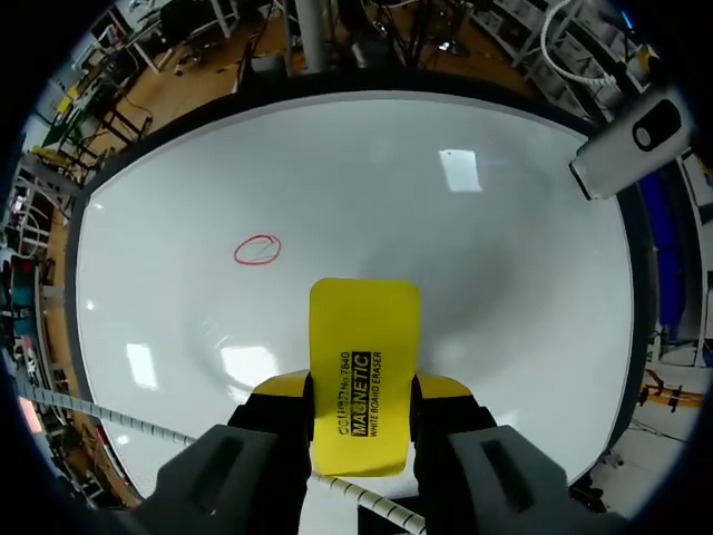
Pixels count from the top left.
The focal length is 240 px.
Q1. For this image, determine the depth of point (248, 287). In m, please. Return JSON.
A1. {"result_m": 0.165}

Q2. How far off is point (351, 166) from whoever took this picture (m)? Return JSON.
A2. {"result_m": 0.177}

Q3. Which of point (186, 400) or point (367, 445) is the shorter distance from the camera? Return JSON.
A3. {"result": "point (367, 445)"}

